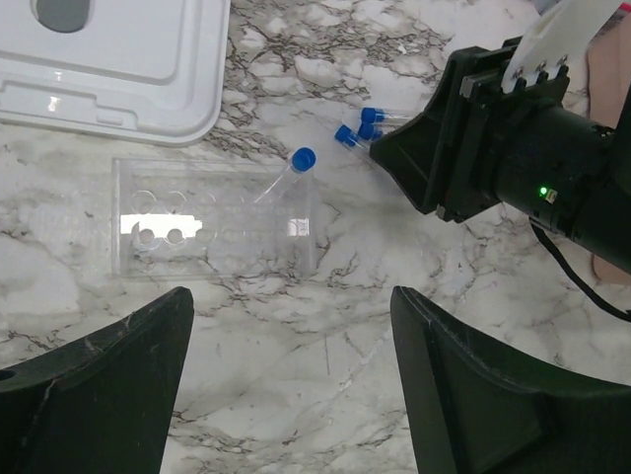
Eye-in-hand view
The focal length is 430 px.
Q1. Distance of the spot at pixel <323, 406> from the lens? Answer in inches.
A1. 12.9 in

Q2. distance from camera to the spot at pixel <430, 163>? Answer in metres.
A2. 0.274 m

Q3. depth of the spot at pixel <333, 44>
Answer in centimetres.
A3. 35.6 cm

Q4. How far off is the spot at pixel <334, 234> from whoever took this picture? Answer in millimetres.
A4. 341 mm

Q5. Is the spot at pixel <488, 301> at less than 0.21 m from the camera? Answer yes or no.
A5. no

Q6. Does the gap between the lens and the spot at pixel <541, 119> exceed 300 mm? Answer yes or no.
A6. no

